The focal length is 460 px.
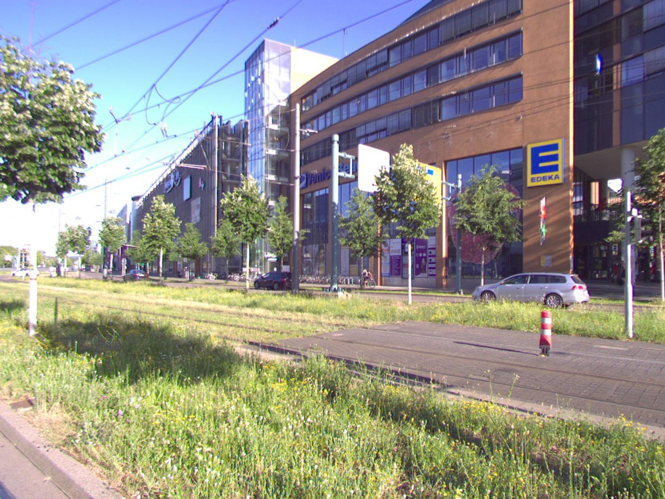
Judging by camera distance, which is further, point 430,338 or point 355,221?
point 355,221

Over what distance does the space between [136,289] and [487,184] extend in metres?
24.8

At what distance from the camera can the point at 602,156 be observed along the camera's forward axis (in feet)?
111

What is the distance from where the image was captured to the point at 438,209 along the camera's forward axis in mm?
17190

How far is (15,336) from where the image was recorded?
936 cm

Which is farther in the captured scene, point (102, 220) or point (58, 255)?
point (58, 255)

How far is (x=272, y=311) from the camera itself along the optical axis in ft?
61.5

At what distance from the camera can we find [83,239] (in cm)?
5019

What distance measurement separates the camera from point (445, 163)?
38327 millimetres

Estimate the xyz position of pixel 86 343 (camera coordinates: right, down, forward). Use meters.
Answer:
(-4.70, 1.76, 9.16)

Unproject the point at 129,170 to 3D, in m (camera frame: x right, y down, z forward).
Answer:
(-9.35, -3.54, 22.09)

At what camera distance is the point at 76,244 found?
49902 millimetres

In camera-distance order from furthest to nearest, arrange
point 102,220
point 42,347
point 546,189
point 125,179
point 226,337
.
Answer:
point 102,220
point 546,189
point 125,179
point 226,337
point 42,347

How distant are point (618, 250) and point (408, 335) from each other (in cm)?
2973

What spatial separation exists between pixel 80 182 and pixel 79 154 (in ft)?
4.35

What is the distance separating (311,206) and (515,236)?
33553mm

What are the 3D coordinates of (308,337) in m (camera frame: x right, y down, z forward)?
(-0.58, 2.08, 11.35)

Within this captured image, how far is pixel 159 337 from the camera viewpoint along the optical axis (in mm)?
9093

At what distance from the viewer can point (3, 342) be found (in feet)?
26.1

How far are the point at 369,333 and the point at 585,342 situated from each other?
5098 millimetres

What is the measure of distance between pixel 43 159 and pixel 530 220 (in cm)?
3078

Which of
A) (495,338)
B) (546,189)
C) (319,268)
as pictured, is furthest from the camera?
(319,268)

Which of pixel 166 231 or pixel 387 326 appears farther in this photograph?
pixel 166 231
